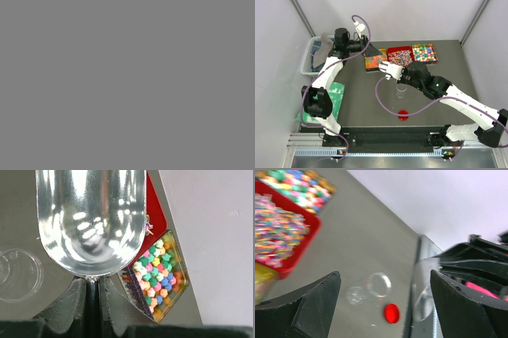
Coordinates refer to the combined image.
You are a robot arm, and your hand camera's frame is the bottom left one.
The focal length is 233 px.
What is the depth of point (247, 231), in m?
0.55
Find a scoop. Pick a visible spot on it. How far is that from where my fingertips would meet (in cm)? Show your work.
Where the fingertips would meet: at (95, 276), depth ~ 14.9 cm
Scoop: at (89, 183), depth ~ 11.8 cm
Forward = object depth - fingertip depth = 11.8 - 14.9 = -3.1 cm
Right of the fingertips ~ -0.2 cm
Down from the fingertips ~ -5.1 cm
Distance = sqrt(forward**2 + right**2 + down**2) = sqrt((-3.1)**2 + (-0.2)**2 + (-5.1)**2) = 6.0 cm
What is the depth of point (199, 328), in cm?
3.3
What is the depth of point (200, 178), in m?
0.57
